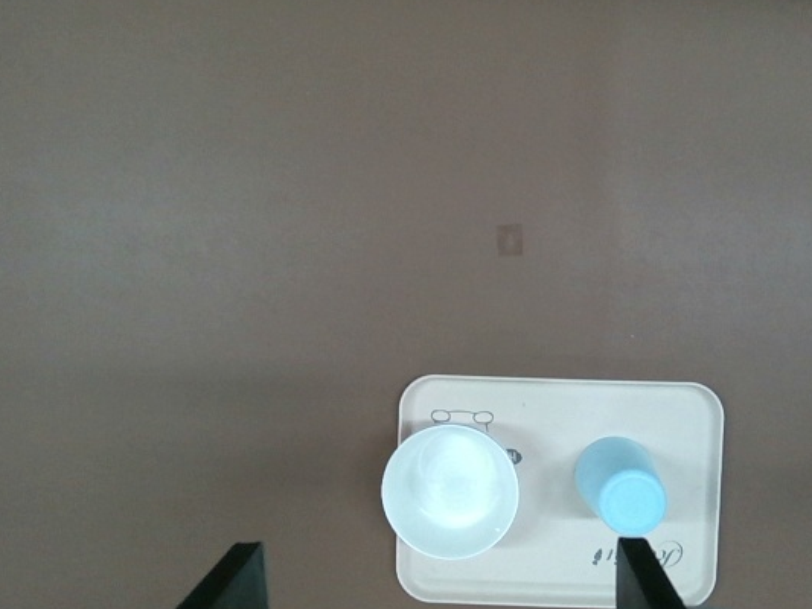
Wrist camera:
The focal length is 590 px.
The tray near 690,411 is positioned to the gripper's right.
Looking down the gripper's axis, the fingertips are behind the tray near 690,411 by 39 centimetres.
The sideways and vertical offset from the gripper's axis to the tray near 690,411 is 21 centimetres right and 5 centimetres down.
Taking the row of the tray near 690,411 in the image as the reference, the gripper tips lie below it.
